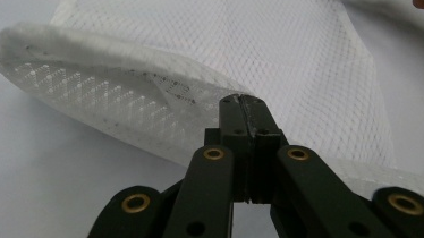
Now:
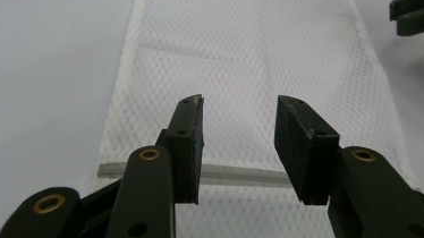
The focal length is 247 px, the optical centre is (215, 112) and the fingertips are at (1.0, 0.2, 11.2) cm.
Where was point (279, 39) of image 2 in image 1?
[244, 25]
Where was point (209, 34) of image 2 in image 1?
[157, 19]
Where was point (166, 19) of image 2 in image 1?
[106, 2]
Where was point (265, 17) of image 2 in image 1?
[229, 2]
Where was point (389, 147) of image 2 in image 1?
[376, 142]
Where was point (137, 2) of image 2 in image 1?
out of view
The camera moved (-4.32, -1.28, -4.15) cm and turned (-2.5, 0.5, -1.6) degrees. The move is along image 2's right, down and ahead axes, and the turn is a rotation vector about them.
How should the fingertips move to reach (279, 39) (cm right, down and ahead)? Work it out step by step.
Match in image 1: (244, 25)
Lens distortion: small
With the camera's turn undone = (244, 25) rotated by (2.5, -0.5, 1.6) degrees = (245, 14)
Parallax in x = 245 − 279 = -34 px
Pixels from centre = 245 − 215 = 30 px
Depth = (focal length × move right − pixels from centre × move ahead) ÷ parallax = (247 × (-4.32) − 30 × (-4.15)) ÷ (-34) = (-1067.04 − (-124.5)) ÷ (-34) = -942.54 ÷ (-34) = 27.7 cm
Right of the camera = (x − centre x) × depth ÷ focal length = (279 − 215) × 27.7 ÷ 247 = 7.2 cm
Down from the camera = (y − centre y) × depth ÷ focal length = (39 − 112) × 27.7 ÷ 247 = -8.2 cm
Offset = (right, down, depth) − fingertips = (7.2, -8.2, 27.7) − (1.0, 0.2, 11.2) = (6.2, -8.4, 16.5) cm
Between the fingers? no
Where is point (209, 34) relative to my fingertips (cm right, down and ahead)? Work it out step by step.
Match in image 1: (157, 19)
Lens distortion: small
With the camera's turn undone = (157, 19) rotated by (2.5, -0.5, 1.6) degrees = (156, 5)
Parallax in x = 156 − 209 = -53 px
Pixels from centre = 156 − 215 = -59 px
Depth = (focal length × move right − pixels from centre × move ahead) ÷ parallax = (247 × (-4.32) − (-59) × (-4.15)) ÷ (-53) = (-1067.04 − 244.85) ÷ (-53) = -1311.89 ÷ (-53) = 24.8 cm
Right of the camera = (x − centre x) × depth ÷ focal length = (209 − 215) × 24.8 ÷ 247 = -0.6 cm
Down from the camera = (y − centre y) × depth ÷ focal length = (34 − 112) × 24.8 ÷ 247 = -7.8 cm
Offset = (right, down, depth) − fingertips = (-0.6, -7.8, 24.8) − (1.0, 0.2, 11.2) = (-1.6, -8.0, 13.6) cm
Between the fingers? no
